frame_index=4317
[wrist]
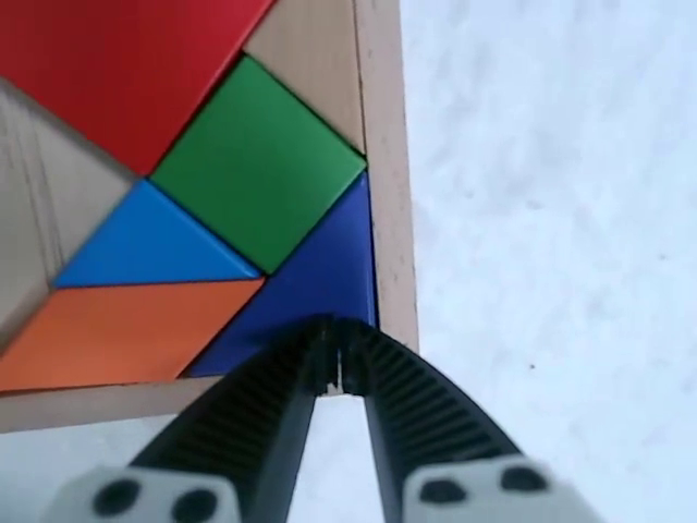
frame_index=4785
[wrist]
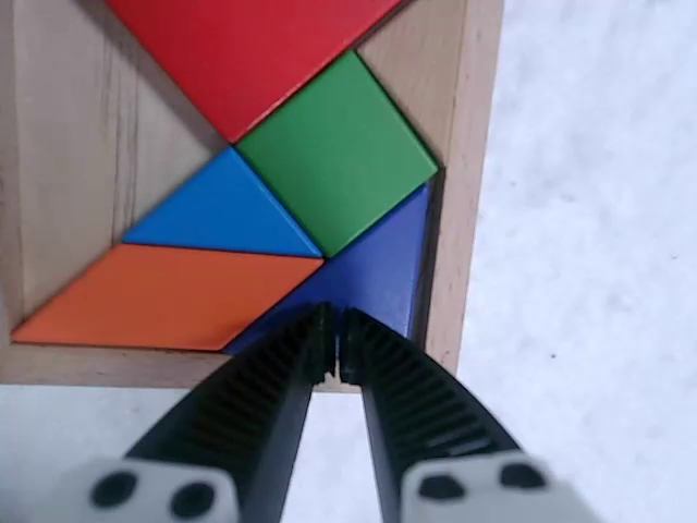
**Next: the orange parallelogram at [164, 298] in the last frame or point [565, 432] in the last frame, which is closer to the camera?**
orange parallelogram at [164, 298] in the last frame

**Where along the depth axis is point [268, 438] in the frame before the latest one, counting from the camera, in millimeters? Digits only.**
87

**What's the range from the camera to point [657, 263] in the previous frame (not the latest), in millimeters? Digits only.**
129

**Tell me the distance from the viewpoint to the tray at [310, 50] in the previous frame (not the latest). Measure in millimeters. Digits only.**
102

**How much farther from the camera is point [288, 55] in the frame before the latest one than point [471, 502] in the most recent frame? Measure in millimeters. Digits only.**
31

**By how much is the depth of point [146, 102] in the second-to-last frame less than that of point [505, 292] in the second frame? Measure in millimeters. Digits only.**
37

